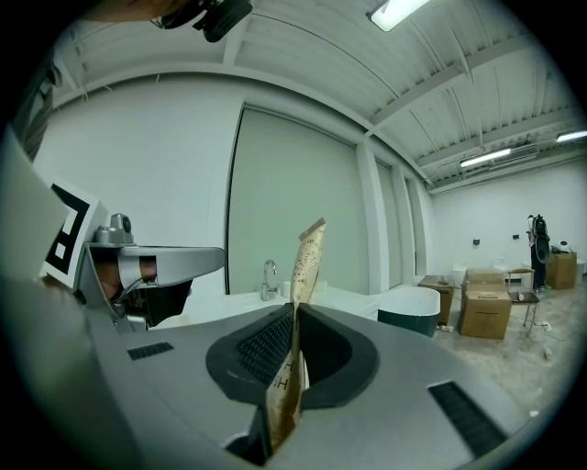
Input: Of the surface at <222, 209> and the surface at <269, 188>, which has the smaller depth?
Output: surface at <222, 209>
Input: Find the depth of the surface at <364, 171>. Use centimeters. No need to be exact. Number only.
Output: 169
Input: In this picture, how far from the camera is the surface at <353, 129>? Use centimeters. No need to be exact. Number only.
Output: 158
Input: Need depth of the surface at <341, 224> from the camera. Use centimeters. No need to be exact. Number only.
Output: 148
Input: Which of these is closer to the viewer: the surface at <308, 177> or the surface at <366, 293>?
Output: surface at <308, 177>
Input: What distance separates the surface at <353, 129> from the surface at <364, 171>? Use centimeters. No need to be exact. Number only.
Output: 62
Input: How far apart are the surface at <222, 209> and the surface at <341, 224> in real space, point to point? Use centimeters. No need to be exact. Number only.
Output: 118
